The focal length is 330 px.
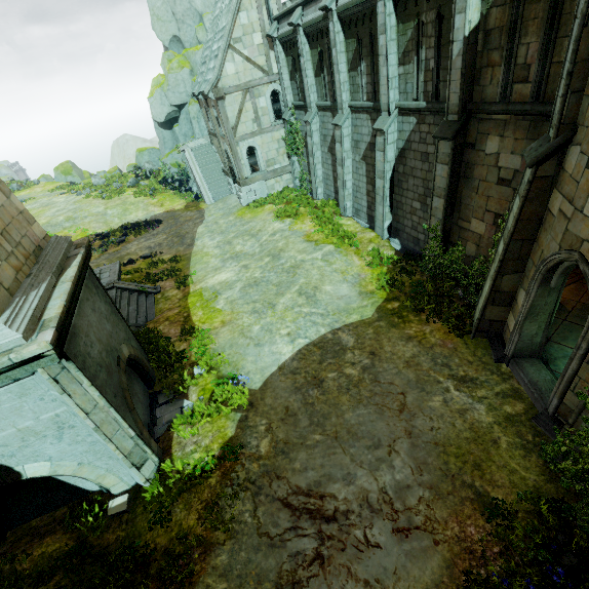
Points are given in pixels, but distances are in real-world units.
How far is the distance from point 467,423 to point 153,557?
7.92 m

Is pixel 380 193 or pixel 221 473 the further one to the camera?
pixel 380 193

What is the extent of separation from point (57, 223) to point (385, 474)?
33.4 m

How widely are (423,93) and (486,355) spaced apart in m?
9.35

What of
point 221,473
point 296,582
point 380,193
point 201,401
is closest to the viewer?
point 296,582

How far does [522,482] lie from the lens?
700 centimetres

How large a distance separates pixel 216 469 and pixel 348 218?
1509 cm

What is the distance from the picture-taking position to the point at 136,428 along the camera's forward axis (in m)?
8.11

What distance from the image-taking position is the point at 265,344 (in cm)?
1175

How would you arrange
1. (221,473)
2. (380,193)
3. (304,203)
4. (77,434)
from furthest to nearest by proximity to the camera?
(304,203) > (380,193) > (221,473) > (77,434)

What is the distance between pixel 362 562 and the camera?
6.36 m

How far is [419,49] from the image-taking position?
38.5ft

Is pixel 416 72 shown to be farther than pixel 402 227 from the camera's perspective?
No

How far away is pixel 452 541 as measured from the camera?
6383 millimetres

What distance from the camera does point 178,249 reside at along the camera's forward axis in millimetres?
21306

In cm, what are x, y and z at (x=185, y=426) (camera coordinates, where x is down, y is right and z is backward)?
(382, -316, -930)

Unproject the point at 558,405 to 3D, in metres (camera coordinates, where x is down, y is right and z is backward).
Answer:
(2.56, 6.05, -7.61)

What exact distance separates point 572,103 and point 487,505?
8.17 metres

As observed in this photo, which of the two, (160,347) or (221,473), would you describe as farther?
(160,347)

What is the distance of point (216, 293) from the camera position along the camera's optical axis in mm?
14929

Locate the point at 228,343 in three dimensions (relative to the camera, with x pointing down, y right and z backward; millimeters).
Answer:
(1809, -2454, -12030)

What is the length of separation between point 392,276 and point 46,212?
35284mm

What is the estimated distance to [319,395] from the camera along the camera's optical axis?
385 inches
